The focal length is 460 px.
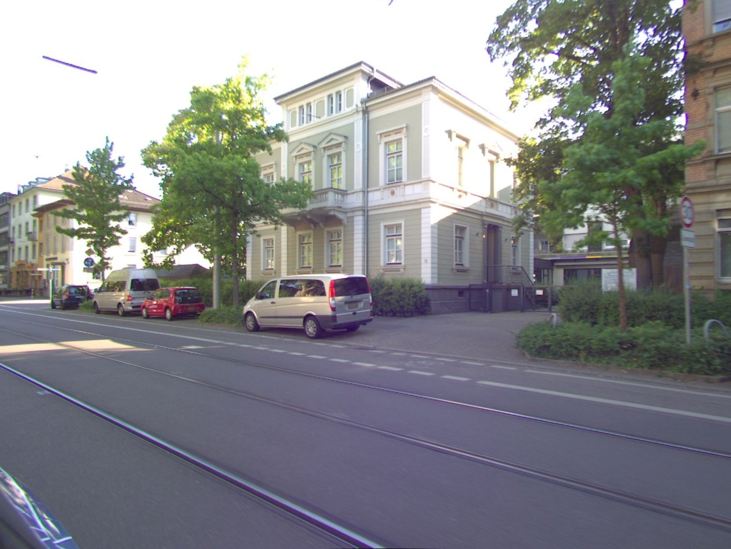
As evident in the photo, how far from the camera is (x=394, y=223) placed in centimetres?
2055

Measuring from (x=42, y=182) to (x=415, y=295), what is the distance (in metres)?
66.0

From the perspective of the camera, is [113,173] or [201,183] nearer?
[201,183]

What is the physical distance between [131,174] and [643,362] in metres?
30.1

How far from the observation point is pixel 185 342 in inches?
494

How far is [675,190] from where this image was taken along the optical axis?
2149 centimetres

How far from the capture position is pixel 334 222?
2288cm

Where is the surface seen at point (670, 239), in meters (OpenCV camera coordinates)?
(11.47, -1.29, 16.62)

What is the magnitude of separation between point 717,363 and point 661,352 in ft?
2.77

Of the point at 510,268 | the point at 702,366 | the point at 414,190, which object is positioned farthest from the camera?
the point at 510,268

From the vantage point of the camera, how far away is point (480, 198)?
22503mm

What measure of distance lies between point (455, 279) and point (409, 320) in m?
4.14

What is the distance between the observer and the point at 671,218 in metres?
8.66

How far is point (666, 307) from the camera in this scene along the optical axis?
39.2 ft

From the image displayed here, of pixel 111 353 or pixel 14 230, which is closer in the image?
pixel 111 353

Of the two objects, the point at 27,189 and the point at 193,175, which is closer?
the point at 193,175

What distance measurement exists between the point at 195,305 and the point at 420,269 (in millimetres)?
10486

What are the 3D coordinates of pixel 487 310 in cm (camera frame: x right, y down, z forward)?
(607, 174, 2242)

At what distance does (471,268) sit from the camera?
2155 cm

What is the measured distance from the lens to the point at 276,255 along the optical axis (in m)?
26.5

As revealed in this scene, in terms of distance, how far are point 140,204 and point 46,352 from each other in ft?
158

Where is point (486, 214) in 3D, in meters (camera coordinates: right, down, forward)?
(6.12, -2.94, 22.64)

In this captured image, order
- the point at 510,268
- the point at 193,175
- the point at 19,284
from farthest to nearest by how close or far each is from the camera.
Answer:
the point at 19,284
the point at 510,268
the point at 193,175
